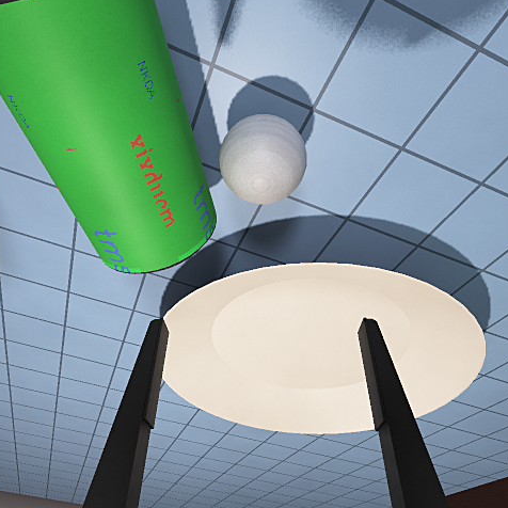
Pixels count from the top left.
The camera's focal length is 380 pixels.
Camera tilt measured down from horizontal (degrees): 45
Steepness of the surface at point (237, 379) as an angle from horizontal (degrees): 30
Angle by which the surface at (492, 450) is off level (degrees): 0
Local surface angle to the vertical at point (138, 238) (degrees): 79
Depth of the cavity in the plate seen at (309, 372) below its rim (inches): 1.1
